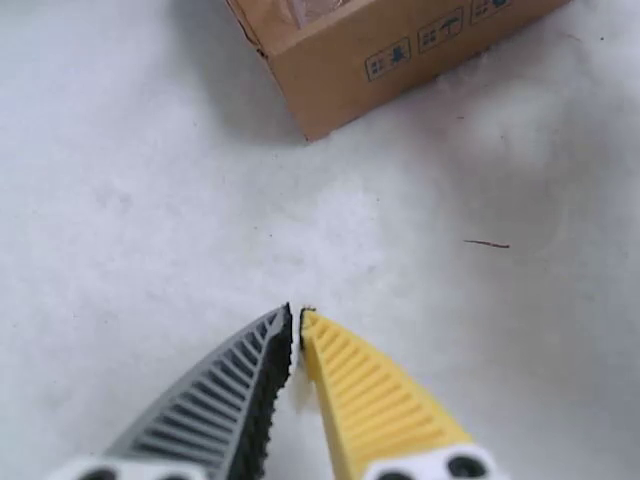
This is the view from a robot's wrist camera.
Please tell me the depth of the surface at (97, 282) as seen from the camera.
A: 79.1 cm
B: 39.5 cm
C: 19.7 cm
D: 158.4 cm
=> C: 19.7 cm
Estimate, in the real 3D scene, the distance from the surface at (613, 393) to the surface at (97, 282).
A: 10.4 cm
B: 19.6 cm
C: 5.6 cm
=> B: 19.6 cm
Report the depth value at the surface at (146, 281).
A: 38.2 cm
B: 19.0 cm
C: 76.5 cm
=> B: 19.0 cm
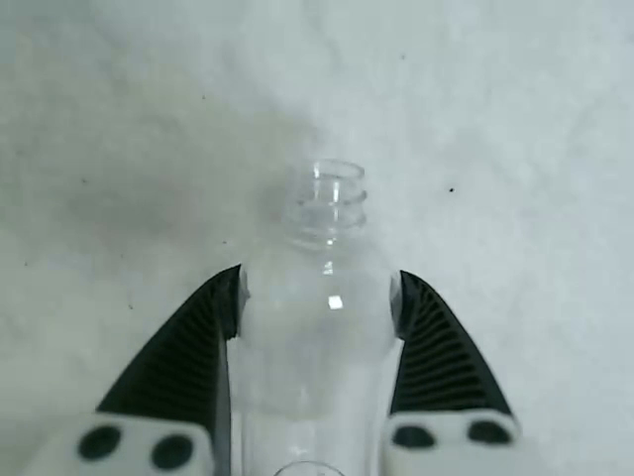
Please tell me the depth of the surface at (614, 193) as seen from the camera.
A: 13.1 cm
B: 9.2 cm
C: 18.8 cm
=> A: 13.1 cm
Estimate, in the real 3D scene, the distance from the surface at (614, 193) to the surface at (188, 210).
A: 12.7 cm
B: 7.7 cm
=> A: 12.7 cm
Report the depth value at the surface at (171, 74).
A: 44.5 cm
B: 6.5 cm
C: 12.3 cm
D: 23.4 cm
=> C: 12.3 cm
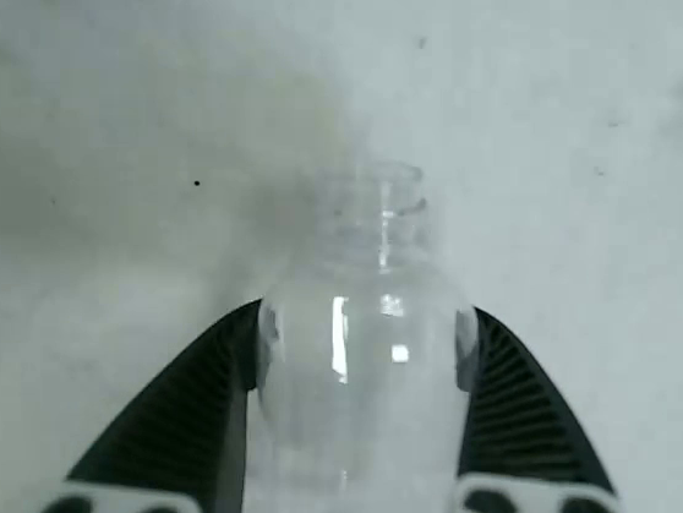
Please tell me the depth of the surface at (546, 119) as seen from the camera.
A: 24.2 cm
B: 43.4 cm
C: 7.5 cm
D: 13.5 cm
=> D: 13.5 cm
Estimate, in the real 3D scene, the distance from the surface at (218, 312) to the surface at (583, 497).
A: 9.8 cm
B: 5.7 cm
C: 17.1 cm
=> A: 9.8 cm
Report the depth value at the surface at (218, 312).
A: 10.0 cm
B: 6.8 cm
C: 14.6 cm
=> C: 14.6 cm
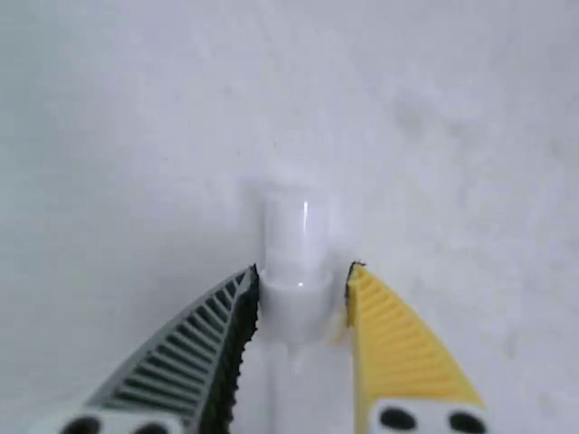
Please tell me the depth of the surface at (420, 69) as seen from the camera.
A: 10.5 cm
B: 16.7 cm
=> A: 10.5 cm
Estimate, in the real 3D scene, the distance from the surface at (420, 69) to the surface at (69, 356).
A: 32.4 cm
B: 3.5 cm
C: 15.5 cm
D: 7.4 cm
=> C: 15.5 cm
Report the depth value at the surface at (358, 273).
A: 7.9 cm
B: 12.0 cm
C: 5.2 cm
=> B: 12.0 cm
